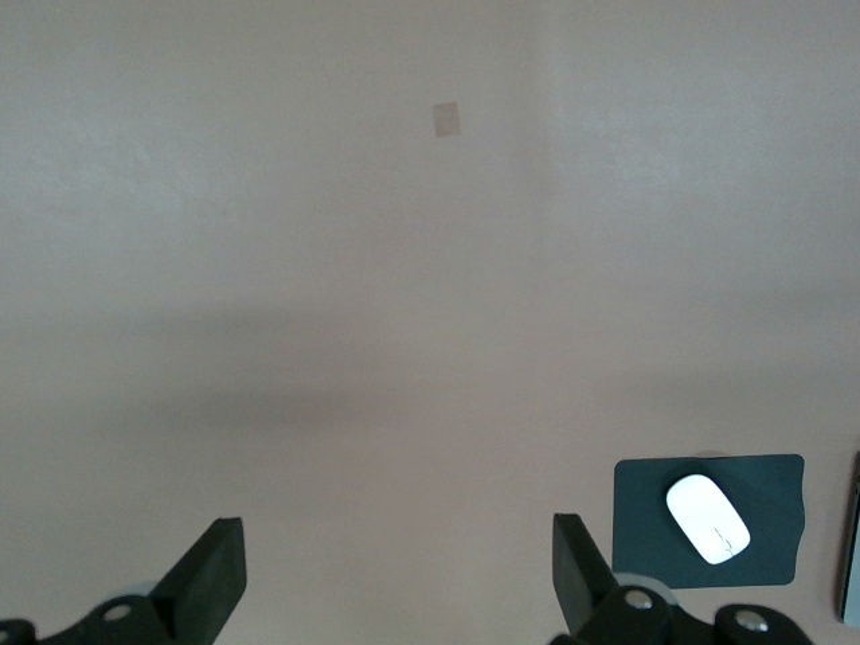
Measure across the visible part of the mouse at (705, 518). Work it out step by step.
Actual size ≈ 5.8 cm
Opposite edges: (684, 533), (730, 502)
Size in the image = √((730 − 684)² + (533 − 502)²) = 55 px
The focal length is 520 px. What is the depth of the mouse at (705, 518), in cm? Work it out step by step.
Depth = focal length × actual size ÷ size in the image = 520 × 5.8 ÷ 55 = 54.8 cm
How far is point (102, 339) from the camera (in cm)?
54.1
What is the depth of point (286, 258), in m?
0.522
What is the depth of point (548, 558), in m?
0.584
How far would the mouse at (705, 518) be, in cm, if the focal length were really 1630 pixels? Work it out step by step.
Depth = focal length × actual size ÷ size in the image = 1630 × 5.8 ÷ 55 = 171.9 cm
